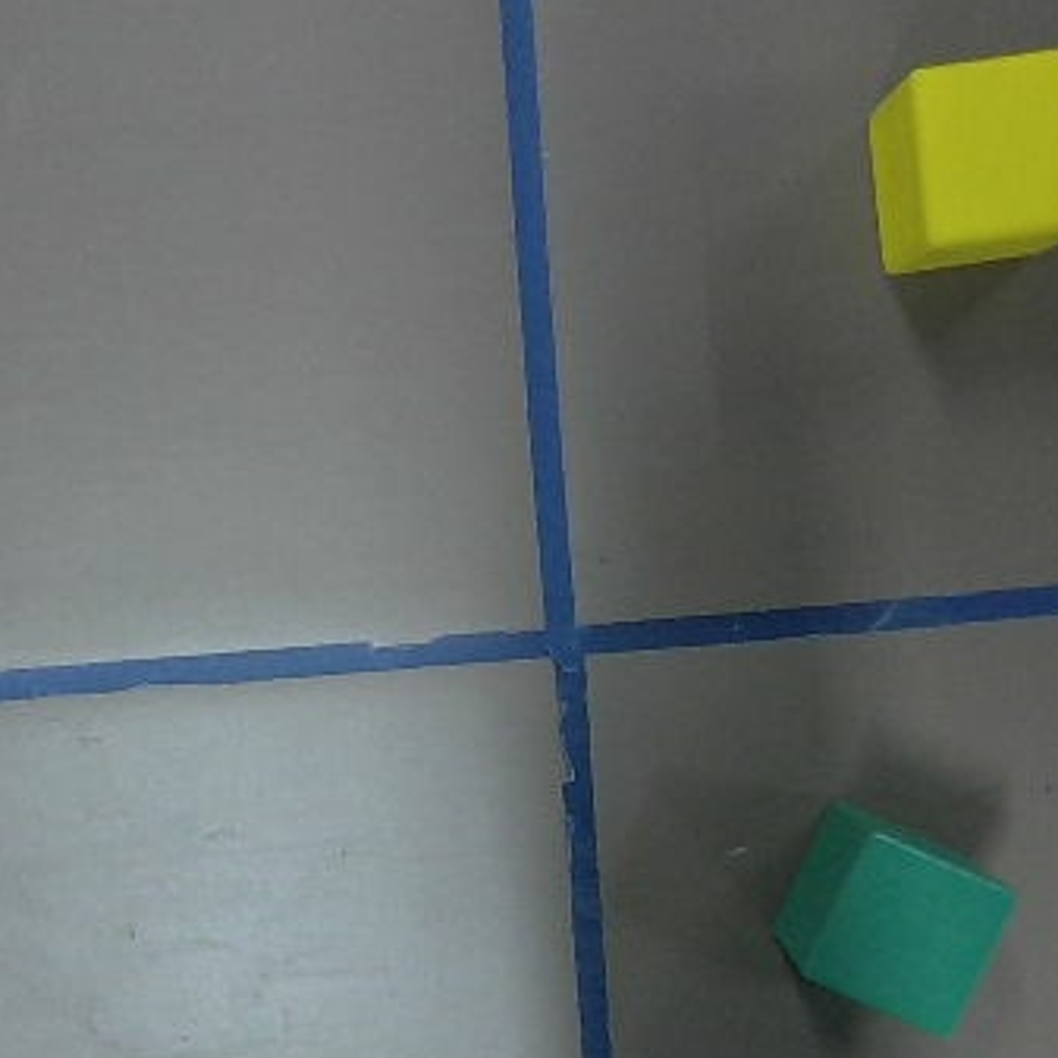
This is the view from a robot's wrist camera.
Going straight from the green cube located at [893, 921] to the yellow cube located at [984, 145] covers 225 mm.
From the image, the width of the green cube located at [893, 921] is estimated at 62 mm.
